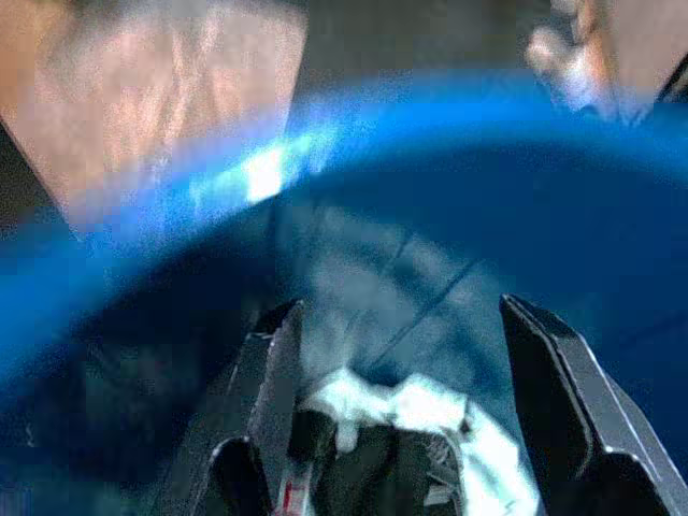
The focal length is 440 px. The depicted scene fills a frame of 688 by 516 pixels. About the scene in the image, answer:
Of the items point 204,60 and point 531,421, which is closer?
point 531,421

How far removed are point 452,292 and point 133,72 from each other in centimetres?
69.4

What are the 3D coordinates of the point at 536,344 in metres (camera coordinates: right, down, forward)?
(0.039, 0.019, 0.090)

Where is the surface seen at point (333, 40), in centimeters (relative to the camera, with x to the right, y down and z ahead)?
(-2.7, -42.2, 87.2)

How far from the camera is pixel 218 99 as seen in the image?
728 millimetres

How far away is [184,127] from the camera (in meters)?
0.690

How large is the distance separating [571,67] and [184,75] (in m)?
0.811

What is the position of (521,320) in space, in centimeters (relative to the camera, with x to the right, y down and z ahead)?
(4.0, 1.6, 10.2)

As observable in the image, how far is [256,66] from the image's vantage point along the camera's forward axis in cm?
78.3

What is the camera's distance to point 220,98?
0.731 meters

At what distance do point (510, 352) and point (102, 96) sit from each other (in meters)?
0.753

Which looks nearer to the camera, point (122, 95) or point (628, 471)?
point (628, 471)

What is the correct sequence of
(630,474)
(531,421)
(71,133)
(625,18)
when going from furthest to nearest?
(625,18), (71,133), (531,421), (630,474)

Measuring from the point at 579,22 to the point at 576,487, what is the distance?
4.212 feet

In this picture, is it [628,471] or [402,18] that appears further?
[402,18]

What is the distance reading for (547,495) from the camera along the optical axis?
8.5 centimetres

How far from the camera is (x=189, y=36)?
2.528 feet

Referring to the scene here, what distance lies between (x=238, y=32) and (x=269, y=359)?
857mm

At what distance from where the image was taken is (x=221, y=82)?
745mm

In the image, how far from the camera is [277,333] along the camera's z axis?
0.316 ft

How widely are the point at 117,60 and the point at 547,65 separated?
2.895 ft

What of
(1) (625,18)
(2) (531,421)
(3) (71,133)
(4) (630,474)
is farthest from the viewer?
(1) (625,18)

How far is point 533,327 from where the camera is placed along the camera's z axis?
9.5 centimetres
